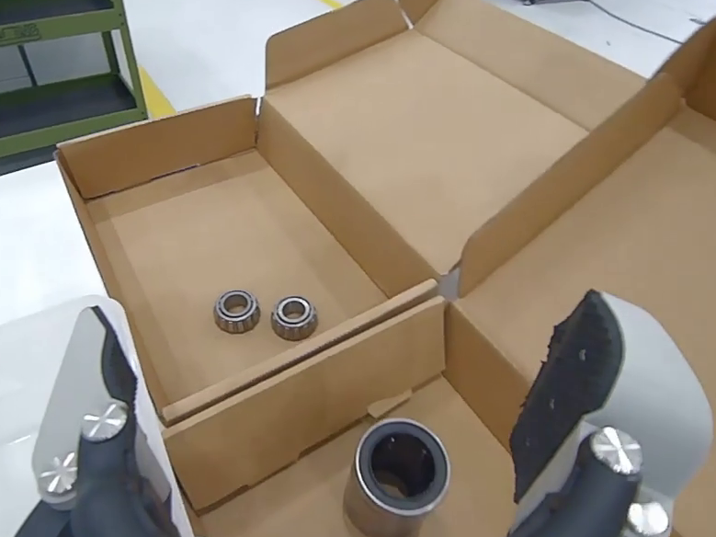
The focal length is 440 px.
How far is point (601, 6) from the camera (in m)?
3.053
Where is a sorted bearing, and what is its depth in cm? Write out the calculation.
Position in the image: (294, 315)
Endpoints: (271, 318), (317, 318)
Span in pixels = 317 - 271 = 46 px
Real span ~ 3.7 cm
Depth = focal length * real span / span in pixels = 440 * 3.7 / 46 = 35.4 cm
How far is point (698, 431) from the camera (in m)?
0.073
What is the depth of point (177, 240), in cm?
42.2
